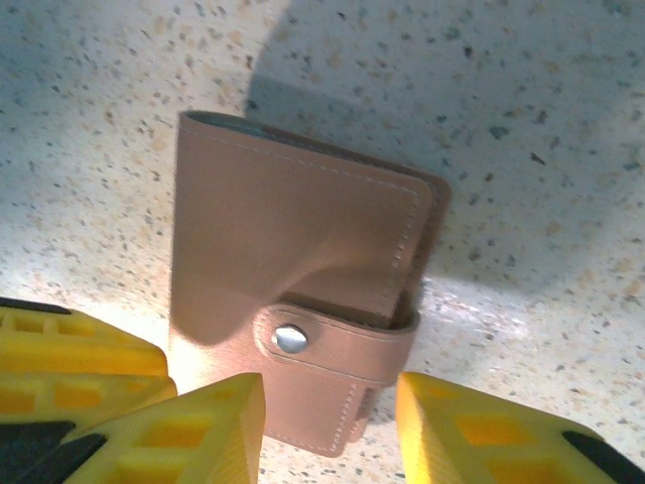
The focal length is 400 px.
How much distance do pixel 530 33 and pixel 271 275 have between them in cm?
8.9

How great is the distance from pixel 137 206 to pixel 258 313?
0.066 meters

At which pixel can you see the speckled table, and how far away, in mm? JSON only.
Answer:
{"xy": [564, 121], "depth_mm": 95}

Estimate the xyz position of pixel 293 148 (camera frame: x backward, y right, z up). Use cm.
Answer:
(-9.9, -0.8, 2.4)

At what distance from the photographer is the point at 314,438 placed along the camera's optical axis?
138 mm

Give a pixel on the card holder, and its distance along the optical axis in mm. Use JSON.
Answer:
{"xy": [292, 232], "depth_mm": 107}

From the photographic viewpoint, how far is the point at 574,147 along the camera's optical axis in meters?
0.097

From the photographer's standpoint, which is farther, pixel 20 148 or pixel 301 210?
pixel 20 148

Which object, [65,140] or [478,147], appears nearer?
[478,147]

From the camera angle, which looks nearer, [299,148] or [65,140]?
[299,148]

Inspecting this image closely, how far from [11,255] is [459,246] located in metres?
0.192

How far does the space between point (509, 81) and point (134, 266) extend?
0.143 metres

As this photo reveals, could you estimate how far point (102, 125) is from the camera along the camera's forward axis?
137mm

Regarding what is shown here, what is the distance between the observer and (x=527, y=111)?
0.097 m

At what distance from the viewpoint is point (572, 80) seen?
9.2cm

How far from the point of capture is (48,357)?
0.356 feet

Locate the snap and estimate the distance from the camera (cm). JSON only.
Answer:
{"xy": [290, 338], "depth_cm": 11.4}

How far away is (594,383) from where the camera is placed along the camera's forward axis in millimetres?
117

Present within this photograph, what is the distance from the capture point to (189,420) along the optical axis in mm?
70

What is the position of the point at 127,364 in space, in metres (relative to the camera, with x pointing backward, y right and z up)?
(-0.122, -0.061, -0.037)
